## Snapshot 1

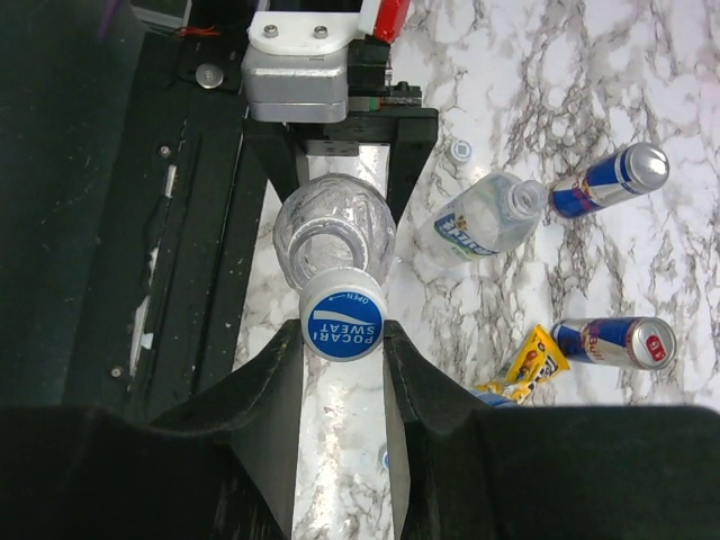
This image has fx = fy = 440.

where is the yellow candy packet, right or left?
right
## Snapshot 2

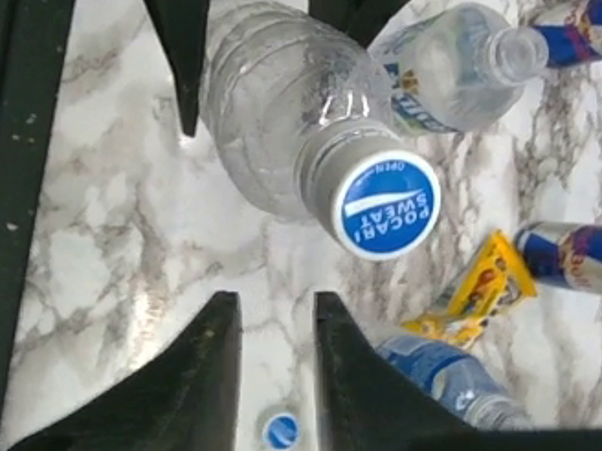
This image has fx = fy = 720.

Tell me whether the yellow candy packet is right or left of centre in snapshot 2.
right
